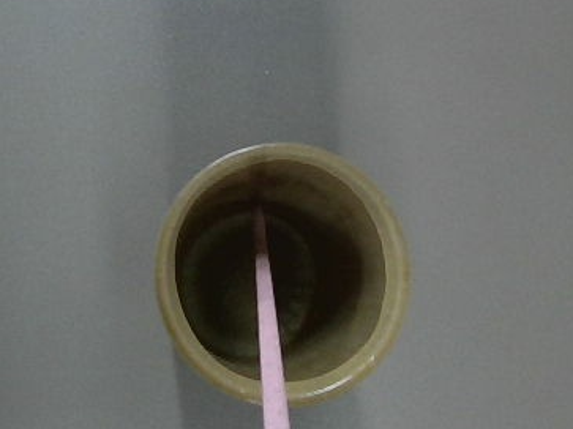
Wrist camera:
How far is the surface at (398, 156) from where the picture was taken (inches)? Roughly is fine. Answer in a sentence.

The surface at (398, 156) has a depth from the camera of 15 in.

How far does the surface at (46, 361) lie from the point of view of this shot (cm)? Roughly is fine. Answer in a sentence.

The distance between the lens and the surface at (46, 361) is 34 cm.

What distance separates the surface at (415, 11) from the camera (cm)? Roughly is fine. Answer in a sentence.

The distance between the lens and the surface at (415, 11) is 39 cm.

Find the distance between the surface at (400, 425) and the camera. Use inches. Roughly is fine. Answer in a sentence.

In camera coordinates, the surface at (400, 425) has a depth of 14 in.

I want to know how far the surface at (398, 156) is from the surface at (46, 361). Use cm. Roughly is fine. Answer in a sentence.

The Euclidean distance from the surface at (398, 156) to the surface at (46, 361) measures 20 cm.

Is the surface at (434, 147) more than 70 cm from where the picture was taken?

No

